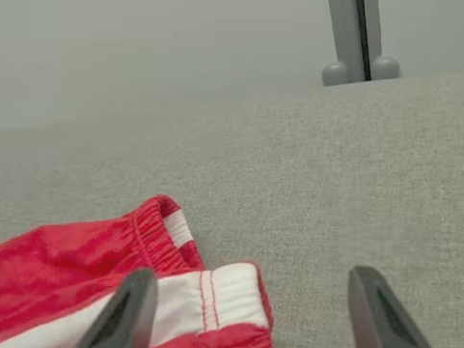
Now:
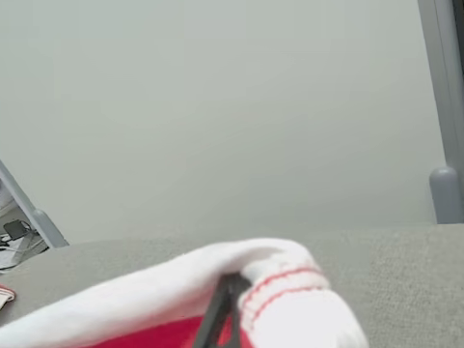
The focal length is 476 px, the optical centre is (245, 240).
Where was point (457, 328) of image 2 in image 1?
[343, 142]
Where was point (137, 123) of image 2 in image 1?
[20, 18]
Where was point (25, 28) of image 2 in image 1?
out of view
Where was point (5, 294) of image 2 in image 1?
out of view
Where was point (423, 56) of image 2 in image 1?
out of view
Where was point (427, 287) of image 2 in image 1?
[317, 120]
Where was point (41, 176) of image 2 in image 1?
out of view
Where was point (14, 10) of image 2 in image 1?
out of view
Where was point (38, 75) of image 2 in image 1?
out of view
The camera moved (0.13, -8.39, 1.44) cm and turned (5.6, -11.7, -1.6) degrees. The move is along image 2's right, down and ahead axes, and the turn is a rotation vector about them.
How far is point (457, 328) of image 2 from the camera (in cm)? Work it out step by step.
Match in image 1: (343, 142)
Lens distortion: small
With the camera's turn undone = (343, 142) rotated by (-5.6, 11.7, 1.6) degrees = (450, 189)
Shift in y = 189 − 328 = -139 px
Pixels from centre = 189 − 240 = -51 px
Depth = (focal length × move down − pixels from centre × move ahead) ÷ shift = (476 × (-8.39) − (-51) × 1.44) ÷ (-139) = (-3993.64 − (-73.44)) ÷ (-139) = -3920.2 ÷ (-139) = 28.2 cm
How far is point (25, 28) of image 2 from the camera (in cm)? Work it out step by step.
Match in image 1: out of view, so can't triangulate
Estimated depth ≈ 82.8 cm
